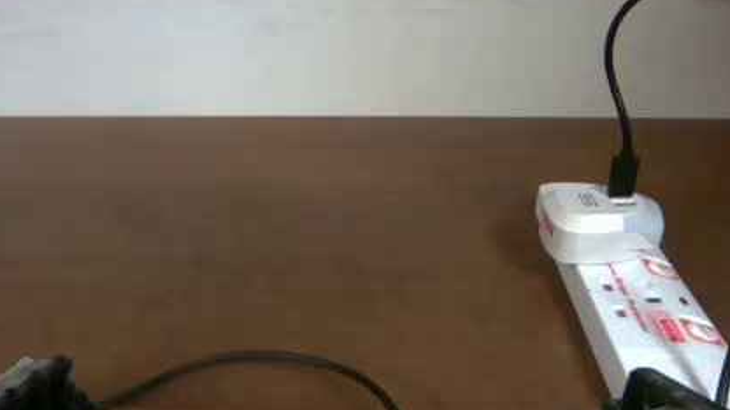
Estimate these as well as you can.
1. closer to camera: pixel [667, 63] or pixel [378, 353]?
pixel [378, 353]
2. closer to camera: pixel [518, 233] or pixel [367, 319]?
pixel [367, 319]
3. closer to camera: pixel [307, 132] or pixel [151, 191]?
pixel [151, 191]
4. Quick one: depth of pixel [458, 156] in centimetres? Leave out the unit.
54.9
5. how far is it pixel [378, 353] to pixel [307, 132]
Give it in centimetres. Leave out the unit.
31.6
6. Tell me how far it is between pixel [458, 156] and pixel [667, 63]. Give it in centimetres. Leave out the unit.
25.8
